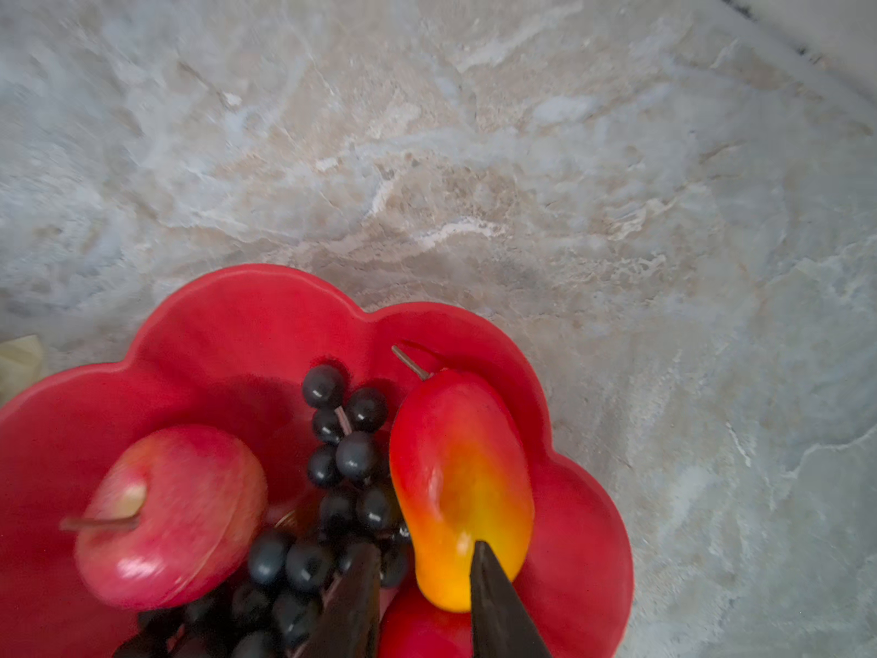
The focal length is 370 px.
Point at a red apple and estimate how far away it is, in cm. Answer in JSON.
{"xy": [184, 483], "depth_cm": 13.2}
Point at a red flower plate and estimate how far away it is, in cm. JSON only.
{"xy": [225, 348], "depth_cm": 15.4}
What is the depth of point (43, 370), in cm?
17.8
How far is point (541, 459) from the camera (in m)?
0.15
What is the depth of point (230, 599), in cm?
14.9
